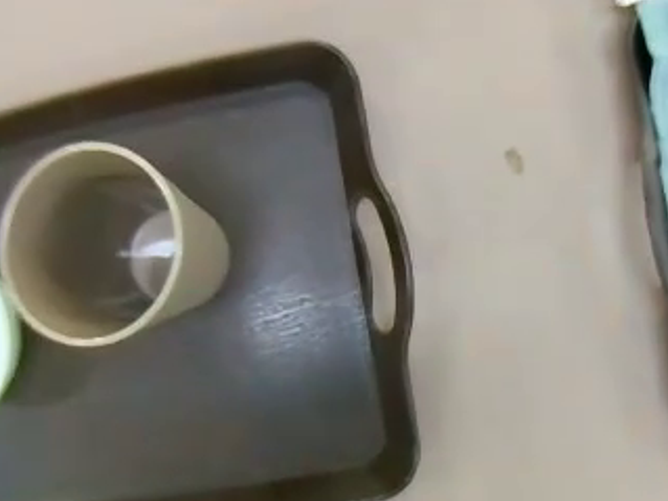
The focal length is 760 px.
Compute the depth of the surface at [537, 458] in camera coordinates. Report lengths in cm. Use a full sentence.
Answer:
Seen from the camera, the surface at [537, 458] lies at a depth of 46.9 cm.
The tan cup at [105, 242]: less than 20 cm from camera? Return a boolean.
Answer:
false
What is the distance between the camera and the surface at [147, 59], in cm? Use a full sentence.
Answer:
From the viewpoint of this photo, the surface at [147, 59] is 49.3 cm away.
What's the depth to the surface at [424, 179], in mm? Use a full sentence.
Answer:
Looking through the camera, the surface at [424, 179] is about 479 mm away.
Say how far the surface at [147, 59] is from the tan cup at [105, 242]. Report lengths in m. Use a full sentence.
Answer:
The direct distance between the surface at [147, 59] and the tan cup at [105, 242] works out to 0.124 m.
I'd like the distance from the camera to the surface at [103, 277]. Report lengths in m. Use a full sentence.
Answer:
Along the camera's viewing axis, the surface at [103, 277] is 0.486 m out.
